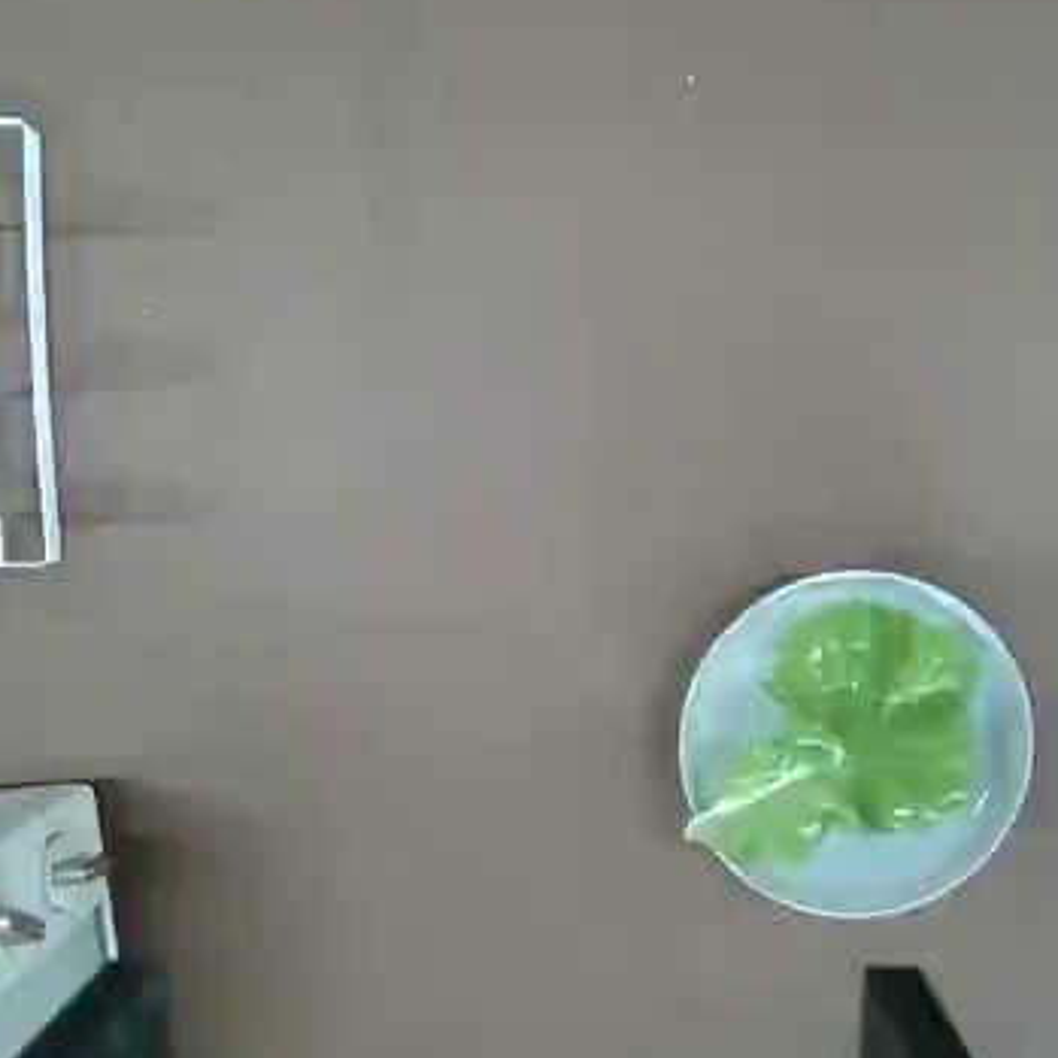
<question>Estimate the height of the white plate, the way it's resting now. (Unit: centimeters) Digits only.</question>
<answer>1.8</answer>
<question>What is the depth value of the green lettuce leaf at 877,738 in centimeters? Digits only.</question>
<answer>61.5</answer>
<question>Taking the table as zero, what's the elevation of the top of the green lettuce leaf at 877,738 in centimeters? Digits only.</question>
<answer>1.9</answer>
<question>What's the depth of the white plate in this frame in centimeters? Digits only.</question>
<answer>62.3</answer>
